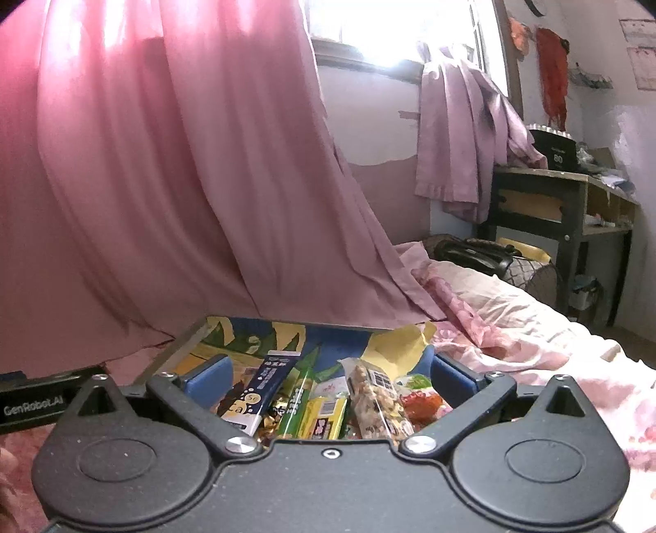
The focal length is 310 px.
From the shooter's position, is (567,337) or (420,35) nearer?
(567,337)

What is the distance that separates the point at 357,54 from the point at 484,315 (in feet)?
2.202

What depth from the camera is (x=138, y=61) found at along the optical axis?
1.261ft

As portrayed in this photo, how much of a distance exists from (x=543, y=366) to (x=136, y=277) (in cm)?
64.8

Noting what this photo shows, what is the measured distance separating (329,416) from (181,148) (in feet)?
1.662

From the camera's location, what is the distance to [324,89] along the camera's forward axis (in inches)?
24.06

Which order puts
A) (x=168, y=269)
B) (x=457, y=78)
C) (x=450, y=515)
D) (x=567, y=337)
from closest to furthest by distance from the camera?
(x=450, y=515), (x=567, y=337), (x=168, y=269), (x=457, y=78)

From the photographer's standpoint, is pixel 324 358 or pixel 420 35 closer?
pixel 324 358

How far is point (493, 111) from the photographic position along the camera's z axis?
672mm

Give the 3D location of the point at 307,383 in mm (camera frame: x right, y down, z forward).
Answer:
(-25, 111, 328)

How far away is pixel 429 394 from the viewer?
10.64 inches

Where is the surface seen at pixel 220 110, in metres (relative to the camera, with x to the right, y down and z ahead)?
(-0.194, -0.304, 0.455)

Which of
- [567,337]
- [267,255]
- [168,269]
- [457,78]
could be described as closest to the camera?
[567,337]

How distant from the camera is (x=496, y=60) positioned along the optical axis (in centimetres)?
83.7

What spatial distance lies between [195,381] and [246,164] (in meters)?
0.519

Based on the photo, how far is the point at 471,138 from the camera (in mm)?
695

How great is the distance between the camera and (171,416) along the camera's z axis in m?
0.069

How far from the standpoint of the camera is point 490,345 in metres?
0.390

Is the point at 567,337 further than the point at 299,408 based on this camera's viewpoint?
Yes

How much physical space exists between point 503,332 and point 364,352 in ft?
0.667

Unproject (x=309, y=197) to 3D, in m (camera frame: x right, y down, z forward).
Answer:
(-0.041, -0.169, 0.588)

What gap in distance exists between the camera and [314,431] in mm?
262

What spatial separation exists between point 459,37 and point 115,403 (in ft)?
4.201
